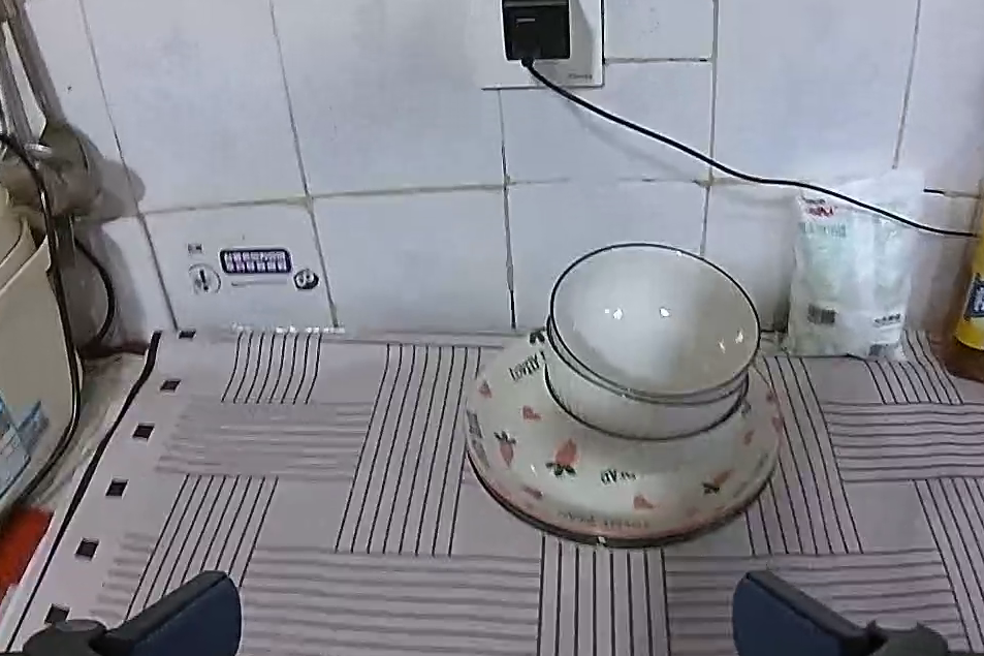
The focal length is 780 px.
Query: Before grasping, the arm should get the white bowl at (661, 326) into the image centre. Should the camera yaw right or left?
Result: Right
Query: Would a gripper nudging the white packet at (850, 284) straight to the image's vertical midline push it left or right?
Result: Left
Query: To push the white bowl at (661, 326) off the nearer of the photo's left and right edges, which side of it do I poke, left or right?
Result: Left
